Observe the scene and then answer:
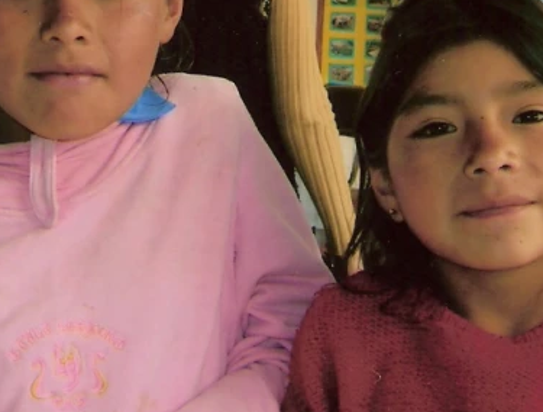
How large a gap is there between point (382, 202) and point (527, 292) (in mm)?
137

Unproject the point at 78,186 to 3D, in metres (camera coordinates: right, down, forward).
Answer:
(-0.15, -0.02, 0.87)

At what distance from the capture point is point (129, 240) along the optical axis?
869 mm

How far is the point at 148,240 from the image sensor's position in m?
0.88

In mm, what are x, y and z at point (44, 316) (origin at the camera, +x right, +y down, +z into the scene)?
(-167, 81, 829)

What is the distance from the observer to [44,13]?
2.67 feet

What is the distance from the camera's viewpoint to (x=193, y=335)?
2.87 ft

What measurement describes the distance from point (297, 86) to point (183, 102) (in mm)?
820

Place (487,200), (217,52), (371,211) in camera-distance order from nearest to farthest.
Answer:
(487,200) < (371,211) < (217,52)

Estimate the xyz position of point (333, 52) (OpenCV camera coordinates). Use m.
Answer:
(0.31, -0.77, 5.65)

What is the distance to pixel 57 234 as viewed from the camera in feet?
2.80

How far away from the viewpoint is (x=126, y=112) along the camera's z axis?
90 centimetres

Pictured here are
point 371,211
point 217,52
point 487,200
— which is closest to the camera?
point 487,200

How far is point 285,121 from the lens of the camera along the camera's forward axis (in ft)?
5.81

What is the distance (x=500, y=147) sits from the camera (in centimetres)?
83

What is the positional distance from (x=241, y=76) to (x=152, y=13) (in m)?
0.90

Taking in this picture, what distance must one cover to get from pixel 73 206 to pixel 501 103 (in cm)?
34

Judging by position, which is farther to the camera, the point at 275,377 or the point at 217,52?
the point at 217,52

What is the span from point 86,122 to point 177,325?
0.17 metres

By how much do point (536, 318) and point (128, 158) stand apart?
351 mm

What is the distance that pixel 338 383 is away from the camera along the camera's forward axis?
880 millimetres

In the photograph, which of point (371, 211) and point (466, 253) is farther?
point (371, 211)

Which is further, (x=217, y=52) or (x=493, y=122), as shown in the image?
(x=217, y=52)
